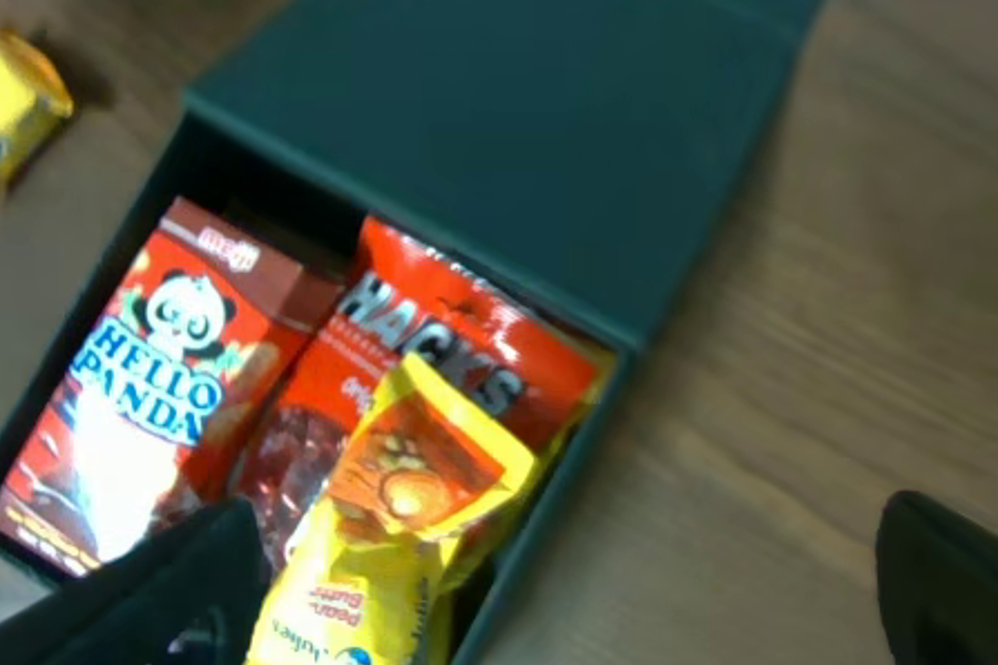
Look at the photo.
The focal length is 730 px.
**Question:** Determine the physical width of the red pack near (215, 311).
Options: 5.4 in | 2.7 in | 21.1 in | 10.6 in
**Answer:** 2.7 in

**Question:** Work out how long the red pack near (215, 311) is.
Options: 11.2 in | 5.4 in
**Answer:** 5.4 in

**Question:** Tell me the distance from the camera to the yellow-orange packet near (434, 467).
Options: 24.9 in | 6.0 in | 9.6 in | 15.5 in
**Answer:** 9.6 in

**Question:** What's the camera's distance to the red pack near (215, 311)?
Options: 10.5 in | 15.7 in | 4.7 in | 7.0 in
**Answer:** 10.5 in

